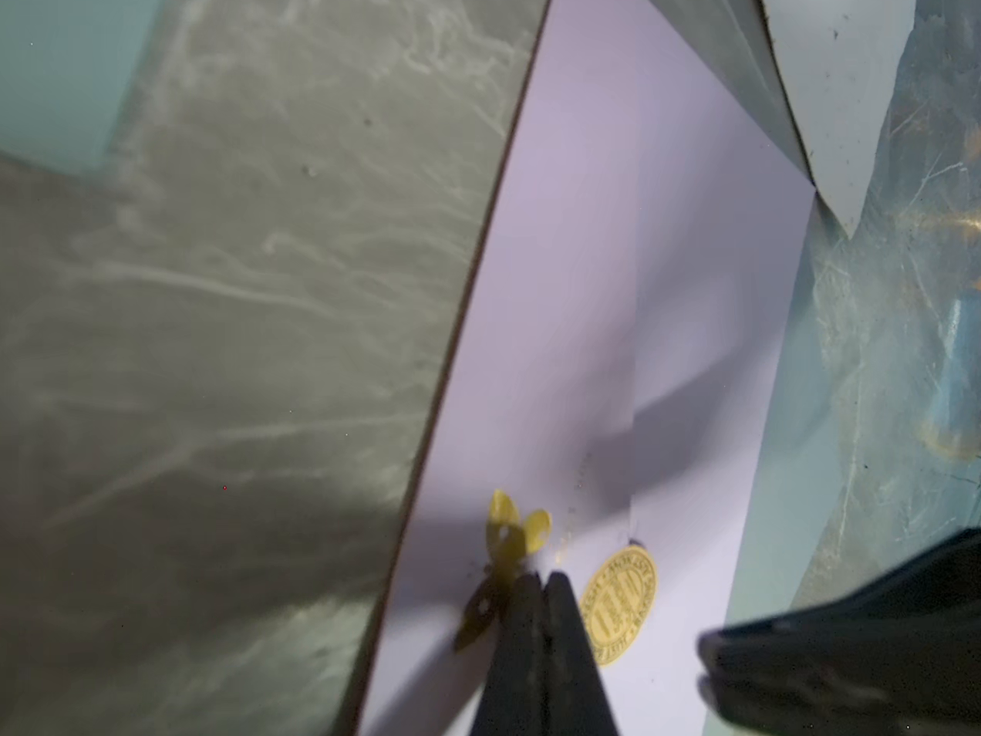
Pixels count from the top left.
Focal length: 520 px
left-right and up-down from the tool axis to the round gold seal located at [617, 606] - Right by 1.6cm; down by 2.2cm.
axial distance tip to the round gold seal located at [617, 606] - 1.4cm.
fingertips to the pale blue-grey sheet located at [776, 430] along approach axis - 7.0cm.
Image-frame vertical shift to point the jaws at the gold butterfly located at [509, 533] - Up.
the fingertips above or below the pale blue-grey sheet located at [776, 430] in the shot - Below.
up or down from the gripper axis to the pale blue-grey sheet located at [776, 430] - Down.
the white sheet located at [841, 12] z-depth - 18.1cm.
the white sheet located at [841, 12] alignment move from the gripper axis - Right by 10.3cm; up by 9.2cm.
